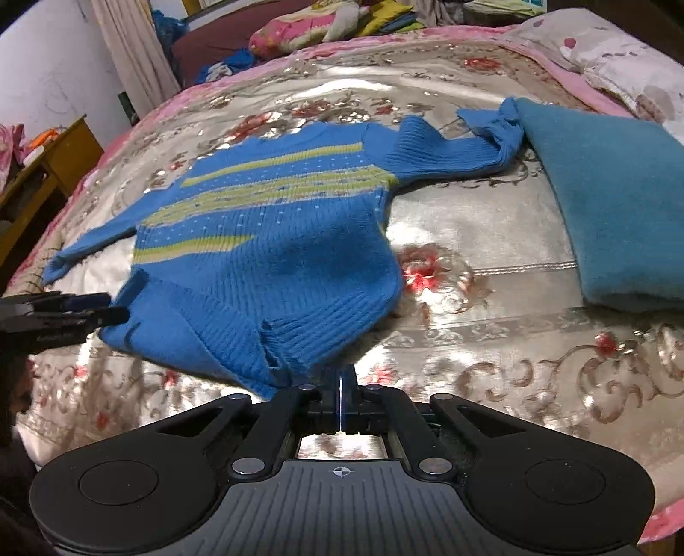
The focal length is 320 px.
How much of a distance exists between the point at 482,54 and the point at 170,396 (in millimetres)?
951

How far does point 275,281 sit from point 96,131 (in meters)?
2.49

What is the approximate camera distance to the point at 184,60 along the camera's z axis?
165.8 centimetres

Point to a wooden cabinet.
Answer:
(51, 158)

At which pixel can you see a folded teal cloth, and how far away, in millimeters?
(606,200), 185 millimeters

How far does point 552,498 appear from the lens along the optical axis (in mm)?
40

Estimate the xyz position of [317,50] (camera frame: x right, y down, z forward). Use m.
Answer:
(-0.096, -0.916, 0.933)

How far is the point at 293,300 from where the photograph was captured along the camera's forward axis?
240 mm

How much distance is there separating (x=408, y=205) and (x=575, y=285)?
171mm

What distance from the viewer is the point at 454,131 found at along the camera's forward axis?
14.37 inches

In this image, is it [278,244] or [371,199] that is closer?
[278,244]

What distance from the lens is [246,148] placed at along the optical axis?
1.468ft

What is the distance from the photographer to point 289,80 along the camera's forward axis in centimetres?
66.7

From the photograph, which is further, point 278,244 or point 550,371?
point 278,244

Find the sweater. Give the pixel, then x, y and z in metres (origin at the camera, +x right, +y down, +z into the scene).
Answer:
[265, 248], at (-0.063, -0.039, 0.254)

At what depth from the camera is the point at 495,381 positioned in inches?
7.54

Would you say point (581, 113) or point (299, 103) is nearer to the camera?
point (581, 113)

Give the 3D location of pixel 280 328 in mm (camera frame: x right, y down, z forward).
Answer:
(-38, 20, 191)

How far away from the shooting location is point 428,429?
2.76 inches

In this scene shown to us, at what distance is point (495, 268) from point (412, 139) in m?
0.17
